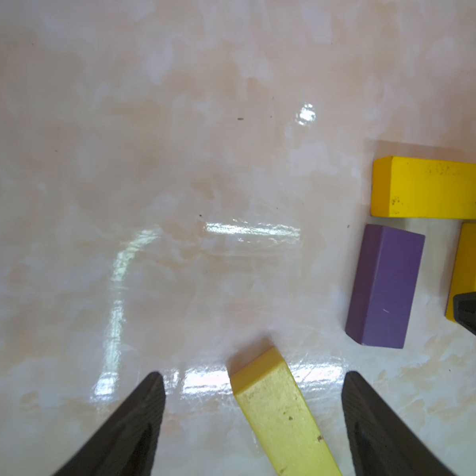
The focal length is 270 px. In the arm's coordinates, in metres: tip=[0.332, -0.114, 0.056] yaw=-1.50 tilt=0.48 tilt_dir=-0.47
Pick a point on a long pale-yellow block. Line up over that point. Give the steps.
Long pale-yellow block: pixel (279, 411)
Spot straight below the gripper: (235, 333)
Offset right in the image ~ 0.020 m
Offset up in the image ~ -0.033 m
Image right, in the arm's axes = (cos(yaw), sin(yaw)) = (cos(-1.50), sin(-1.50)) = (0.071, -0.997)
Image up, in the arm's axes = (-sin(yaw), cos(yaw)) = (0.997, 0.071)
Move = offset right * image right + offset up * image up = 0.020 * (0.071, -0.997) + (-0.033) * (0.997, 0.071) = (-0.031, -0.022) m
New position = tip + move = (0.332, -0.114) + (-0.031, -0.022) = (0.301, -0.136) m
Length of the move = sqrt((-0.031)**2 + (-0.022)**2) = 0.038 m
Lined up before the move (within 0.02 m)? 0.038 >= 0.02, so no
